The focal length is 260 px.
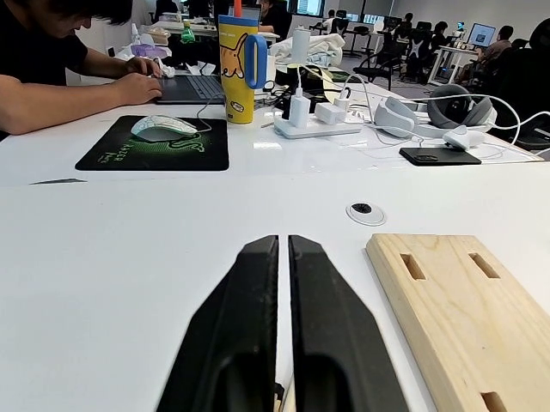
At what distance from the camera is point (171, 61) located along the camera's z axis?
1.015 meters

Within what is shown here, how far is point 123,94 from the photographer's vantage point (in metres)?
0.643

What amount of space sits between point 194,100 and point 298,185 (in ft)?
1.622

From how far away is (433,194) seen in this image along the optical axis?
0.440 m

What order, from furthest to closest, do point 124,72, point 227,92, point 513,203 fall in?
point 124,72 > point 227,92 > point 513,203

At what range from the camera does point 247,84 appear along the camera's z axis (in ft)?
1.898

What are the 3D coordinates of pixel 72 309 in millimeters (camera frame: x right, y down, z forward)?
(-179, 72, 224)

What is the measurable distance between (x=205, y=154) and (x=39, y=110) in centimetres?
33.3

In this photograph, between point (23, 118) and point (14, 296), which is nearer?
point (14, 296)

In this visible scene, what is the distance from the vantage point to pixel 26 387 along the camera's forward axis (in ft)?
0.571

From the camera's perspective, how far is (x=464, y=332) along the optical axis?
213 millimetres

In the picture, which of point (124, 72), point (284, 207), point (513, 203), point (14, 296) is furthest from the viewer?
point (124, 72)

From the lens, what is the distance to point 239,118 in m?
0.635

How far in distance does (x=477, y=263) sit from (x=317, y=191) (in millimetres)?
225

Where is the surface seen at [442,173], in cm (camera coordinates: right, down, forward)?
(31.6, -10.1, 51.0)

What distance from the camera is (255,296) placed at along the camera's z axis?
0.213ft

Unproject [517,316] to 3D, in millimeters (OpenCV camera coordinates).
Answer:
(212, 81, 231)

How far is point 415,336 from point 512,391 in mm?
68

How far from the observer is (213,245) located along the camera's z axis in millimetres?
300

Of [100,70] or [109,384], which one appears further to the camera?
[100,70]

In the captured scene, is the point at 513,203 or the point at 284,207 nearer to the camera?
the point at 284,207

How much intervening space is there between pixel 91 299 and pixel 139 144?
35.3 cm

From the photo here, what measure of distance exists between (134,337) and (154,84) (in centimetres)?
70.5
